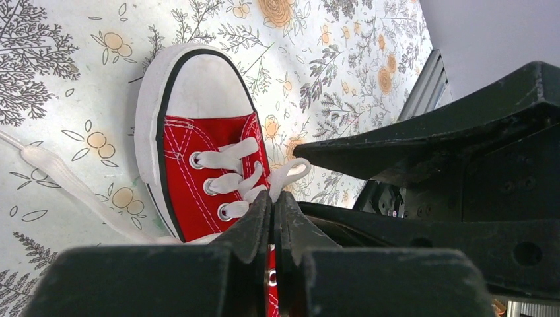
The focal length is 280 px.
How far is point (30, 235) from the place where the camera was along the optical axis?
0.142 meters

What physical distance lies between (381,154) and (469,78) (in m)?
0.589

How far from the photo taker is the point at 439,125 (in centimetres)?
12.8

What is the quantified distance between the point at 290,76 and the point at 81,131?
182 mm

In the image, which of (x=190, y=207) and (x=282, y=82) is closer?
(x=190, y=207)

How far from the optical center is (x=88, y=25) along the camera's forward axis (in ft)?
0.530

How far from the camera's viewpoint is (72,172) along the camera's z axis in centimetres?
15.5

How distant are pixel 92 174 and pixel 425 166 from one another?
184mm

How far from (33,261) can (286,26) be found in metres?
0.260

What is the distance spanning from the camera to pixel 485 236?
0.095 metres

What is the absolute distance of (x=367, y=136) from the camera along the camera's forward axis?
0.149 metres

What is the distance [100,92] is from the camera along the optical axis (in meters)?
0.165

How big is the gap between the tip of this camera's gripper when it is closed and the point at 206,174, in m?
0.043

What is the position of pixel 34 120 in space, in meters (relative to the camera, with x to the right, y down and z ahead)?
(-0.127, -0.021, 0.144)

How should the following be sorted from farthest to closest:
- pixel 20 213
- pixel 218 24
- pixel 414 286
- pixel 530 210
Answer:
pixel 218 24, pixel 20 213, pixel 530 210, pixel 414 286

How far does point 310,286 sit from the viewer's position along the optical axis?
0.031 metres

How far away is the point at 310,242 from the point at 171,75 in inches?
4.74

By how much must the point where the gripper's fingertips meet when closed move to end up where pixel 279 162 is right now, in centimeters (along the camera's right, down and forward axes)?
(0.0, -1.7, 11.4)

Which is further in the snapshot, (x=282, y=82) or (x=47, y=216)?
(x=282, y=82)

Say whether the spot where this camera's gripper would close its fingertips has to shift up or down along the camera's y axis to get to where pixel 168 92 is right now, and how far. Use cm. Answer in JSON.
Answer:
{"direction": "up", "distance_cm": 5.6}

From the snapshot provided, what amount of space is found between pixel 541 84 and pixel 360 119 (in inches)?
10.44

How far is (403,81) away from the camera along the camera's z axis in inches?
18.10

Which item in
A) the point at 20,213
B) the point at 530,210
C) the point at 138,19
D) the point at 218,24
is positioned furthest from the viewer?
the point at 218,24

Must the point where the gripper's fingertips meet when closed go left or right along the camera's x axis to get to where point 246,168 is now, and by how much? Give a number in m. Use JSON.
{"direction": "left", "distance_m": 0.020}

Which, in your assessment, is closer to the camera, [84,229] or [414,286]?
[414,286]

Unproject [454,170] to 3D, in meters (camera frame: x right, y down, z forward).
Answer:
(0.088, 0.005, 0.144)

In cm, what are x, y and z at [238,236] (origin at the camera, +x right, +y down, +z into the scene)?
(-1.3, 2.2, 8.3)
